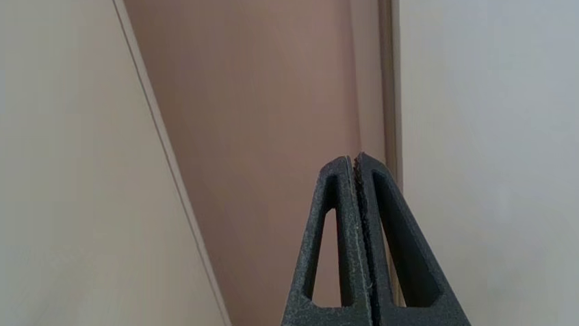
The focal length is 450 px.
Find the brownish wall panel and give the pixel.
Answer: (x=257, y=75)
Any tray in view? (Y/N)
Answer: N
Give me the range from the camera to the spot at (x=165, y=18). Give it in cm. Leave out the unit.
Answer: 57.4
